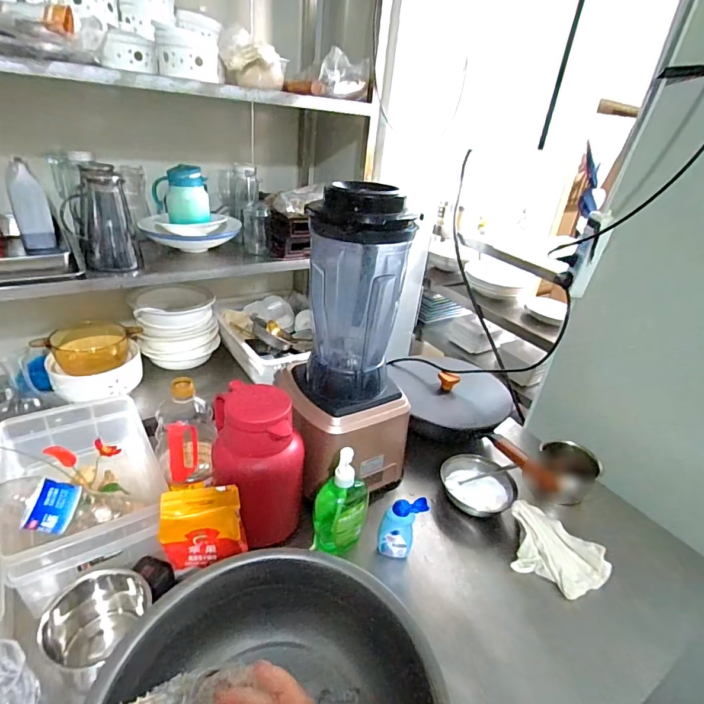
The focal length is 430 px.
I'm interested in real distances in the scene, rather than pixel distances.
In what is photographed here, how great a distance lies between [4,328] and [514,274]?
182.2 cm

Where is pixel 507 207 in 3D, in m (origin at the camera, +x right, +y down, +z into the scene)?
(0.654, -0.609, 1.814)

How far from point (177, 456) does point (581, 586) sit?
674 millimetres

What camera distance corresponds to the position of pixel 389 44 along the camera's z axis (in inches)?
47.19

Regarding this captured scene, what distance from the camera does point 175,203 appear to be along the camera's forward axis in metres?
1.216

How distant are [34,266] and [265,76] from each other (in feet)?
2.473

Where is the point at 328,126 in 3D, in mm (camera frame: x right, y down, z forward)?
(-85, -816, 1563)

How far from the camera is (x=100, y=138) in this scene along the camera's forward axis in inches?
53.43

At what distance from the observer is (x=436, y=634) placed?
2.144 ft

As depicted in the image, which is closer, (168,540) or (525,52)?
(168,540)

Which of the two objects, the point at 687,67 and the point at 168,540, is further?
the point at 687,67

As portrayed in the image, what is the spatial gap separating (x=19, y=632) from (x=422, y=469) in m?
0.671

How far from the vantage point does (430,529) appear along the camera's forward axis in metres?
0.769

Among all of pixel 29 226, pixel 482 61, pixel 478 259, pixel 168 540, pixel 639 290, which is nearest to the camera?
pixel 168 540

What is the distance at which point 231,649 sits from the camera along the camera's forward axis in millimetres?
529

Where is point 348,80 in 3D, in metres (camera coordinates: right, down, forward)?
(-0.011, -0.755, 1.202)

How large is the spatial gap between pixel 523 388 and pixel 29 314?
1605mm

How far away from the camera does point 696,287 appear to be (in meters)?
0.810

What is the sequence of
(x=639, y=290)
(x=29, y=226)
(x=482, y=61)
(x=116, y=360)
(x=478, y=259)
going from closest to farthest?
(x=639, y=290), (x=29, y=226), (x=116, y=360), (x=482, y=61), (x=478, y=259)

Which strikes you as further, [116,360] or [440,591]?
[116,360]

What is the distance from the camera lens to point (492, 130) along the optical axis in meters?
1.710

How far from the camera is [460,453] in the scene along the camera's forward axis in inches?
34.19

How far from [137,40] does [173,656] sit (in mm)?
1252
